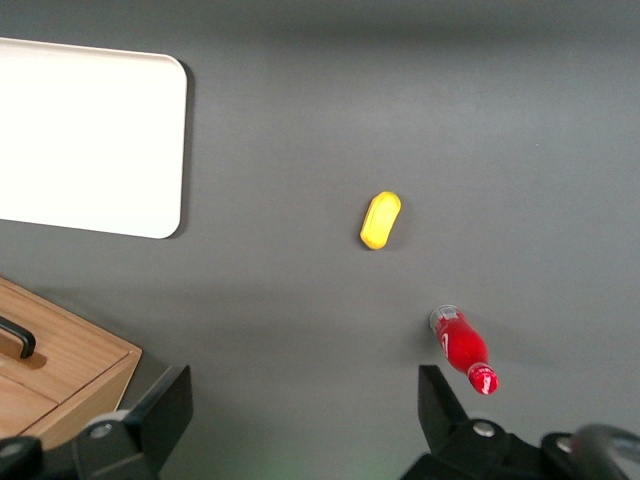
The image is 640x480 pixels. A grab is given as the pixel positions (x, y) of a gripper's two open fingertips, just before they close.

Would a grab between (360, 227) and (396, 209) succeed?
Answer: No

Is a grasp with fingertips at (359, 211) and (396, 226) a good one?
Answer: Yes

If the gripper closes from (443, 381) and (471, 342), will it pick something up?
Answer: No

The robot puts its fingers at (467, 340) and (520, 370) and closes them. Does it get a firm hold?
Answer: No

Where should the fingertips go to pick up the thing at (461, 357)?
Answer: [[455, 376], [492, 354]]

